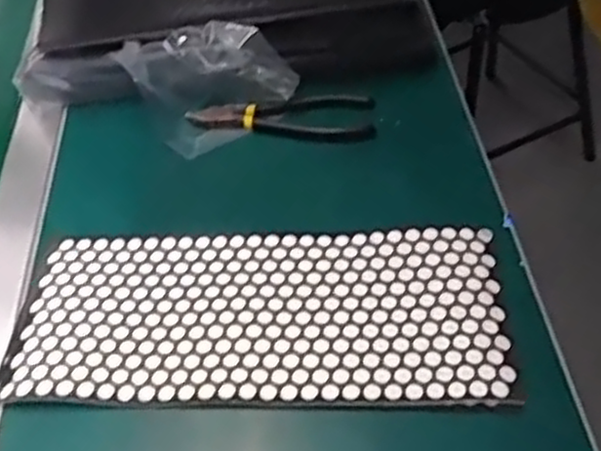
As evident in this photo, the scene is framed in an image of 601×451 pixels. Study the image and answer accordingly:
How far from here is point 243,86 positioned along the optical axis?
638mm

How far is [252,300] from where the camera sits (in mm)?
518

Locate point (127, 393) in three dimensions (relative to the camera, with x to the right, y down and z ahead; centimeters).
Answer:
(-10.6, 10.2, 48.0)

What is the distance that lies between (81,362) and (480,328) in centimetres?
25.2

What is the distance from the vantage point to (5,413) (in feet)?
1.55

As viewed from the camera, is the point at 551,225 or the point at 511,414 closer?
the point at 511,414

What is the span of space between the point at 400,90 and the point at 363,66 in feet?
0.12

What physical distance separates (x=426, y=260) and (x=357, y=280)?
4.9 centimetres

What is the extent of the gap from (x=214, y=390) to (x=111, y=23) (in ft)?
1.88

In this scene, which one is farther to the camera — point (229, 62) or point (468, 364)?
point (229, 62)

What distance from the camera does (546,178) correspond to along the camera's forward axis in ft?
5.43

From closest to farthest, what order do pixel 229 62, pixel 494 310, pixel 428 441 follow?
1. pixel 428 441
2. pixel 494 310
3. pixel 229 62

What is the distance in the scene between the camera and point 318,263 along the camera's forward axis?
538mm

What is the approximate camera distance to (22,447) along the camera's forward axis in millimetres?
460

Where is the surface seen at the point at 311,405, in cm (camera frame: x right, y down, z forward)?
(0.7, 10.6, 46.7)

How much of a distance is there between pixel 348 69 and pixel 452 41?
0.84 metres

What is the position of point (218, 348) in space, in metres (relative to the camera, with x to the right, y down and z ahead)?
(-0.052, 0.077, 0.497)

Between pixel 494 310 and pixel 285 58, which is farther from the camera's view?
pixel 285 58

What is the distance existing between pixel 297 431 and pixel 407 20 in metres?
0.38

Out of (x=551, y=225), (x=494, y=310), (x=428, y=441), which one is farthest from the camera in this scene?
(x=551, y=225)

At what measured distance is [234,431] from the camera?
45.6 centimetres

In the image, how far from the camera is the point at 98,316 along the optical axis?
20.37 inches

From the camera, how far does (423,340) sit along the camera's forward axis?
49.0 cm
